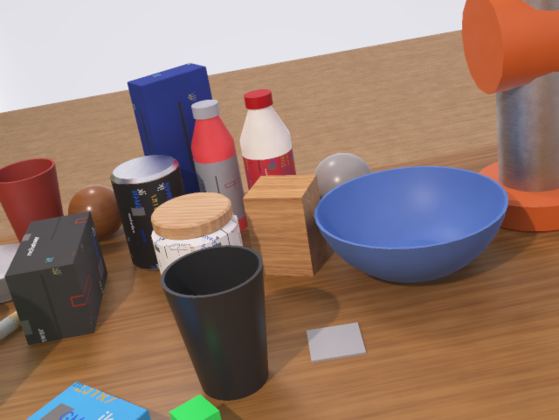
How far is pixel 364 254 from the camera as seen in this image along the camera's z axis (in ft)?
2.225

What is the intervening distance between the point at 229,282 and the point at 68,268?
16.8cm

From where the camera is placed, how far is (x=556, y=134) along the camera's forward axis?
2.488 ft

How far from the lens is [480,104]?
3.815m

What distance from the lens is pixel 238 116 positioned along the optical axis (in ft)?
13.950

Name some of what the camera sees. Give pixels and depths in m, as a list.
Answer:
- box [58,278]: 0.705 m
- ball [99,208]: 0.889 m

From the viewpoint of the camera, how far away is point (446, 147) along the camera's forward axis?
11.028 feet

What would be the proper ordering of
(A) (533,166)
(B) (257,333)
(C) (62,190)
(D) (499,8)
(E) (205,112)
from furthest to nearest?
(C) (62,190)
(E) (205,112)
(A) (533,166)
(D) (499,8)
(B) (257,333)

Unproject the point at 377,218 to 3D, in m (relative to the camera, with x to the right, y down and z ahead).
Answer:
(0.105, 0.009, 0.814)

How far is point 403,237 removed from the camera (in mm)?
802

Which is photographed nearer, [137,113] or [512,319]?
[512,319]

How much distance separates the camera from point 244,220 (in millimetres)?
890

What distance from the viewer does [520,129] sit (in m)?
0.764

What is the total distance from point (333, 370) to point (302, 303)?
0.369ft

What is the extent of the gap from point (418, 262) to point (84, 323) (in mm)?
320

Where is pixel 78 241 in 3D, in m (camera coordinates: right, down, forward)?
(-0.196, 0.031, 0.741)

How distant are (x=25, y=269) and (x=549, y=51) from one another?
20.79 inches

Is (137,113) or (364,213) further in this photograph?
(137,113)
